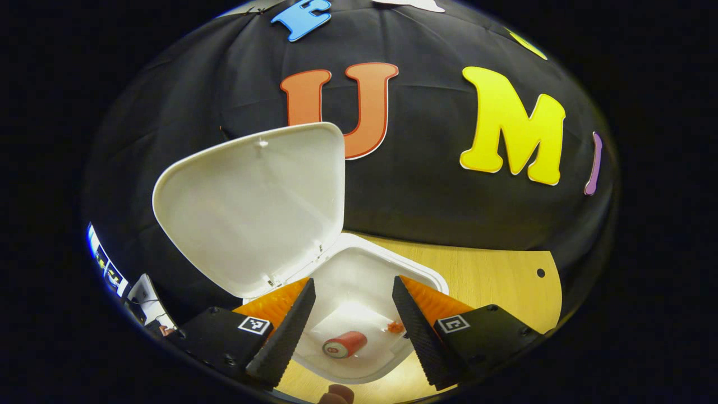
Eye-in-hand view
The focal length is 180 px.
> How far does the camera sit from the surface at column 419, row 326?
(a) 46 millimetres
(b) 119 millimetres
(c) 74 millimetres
c
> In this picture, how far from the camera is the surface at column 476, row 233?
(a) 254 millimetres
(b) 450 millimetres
b
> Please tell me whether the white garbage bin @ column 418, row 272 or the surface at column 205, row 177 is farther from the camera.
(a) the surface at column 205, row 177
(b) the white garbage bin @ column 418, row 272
b
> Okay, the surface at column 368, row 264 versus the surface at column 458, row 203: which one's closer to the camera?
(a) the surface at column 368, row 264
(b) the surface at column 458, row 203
a
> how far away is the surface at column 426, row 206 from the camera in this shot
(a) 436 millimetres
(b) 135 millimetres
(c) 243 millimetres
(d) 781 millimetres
a
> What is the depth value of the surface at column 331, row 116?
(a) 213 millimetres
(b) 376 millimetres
b
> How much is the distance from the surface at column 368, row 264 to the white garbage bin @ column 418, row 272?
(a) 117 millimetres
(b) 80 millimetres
b
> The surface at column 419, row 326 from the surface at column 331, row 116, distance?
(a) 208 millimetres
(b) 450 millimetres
b
